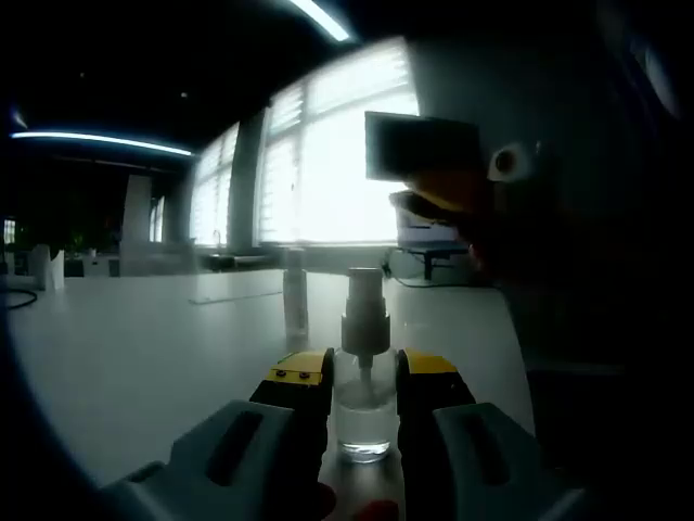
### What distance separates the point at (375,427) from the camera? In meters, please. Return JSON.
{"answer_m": 0.09}

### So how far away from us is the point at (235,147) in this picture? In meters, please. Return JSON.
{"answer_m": 2.47}

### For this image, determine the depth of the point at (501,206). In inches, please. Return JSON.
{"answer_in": 6}

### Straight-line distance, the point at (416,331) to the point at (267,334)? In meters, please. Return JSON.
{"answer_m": 0.21}

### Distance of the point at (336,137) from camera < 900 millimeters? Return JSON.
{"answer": false}

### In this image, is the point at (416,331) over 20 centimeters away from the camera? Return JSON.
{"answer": true}

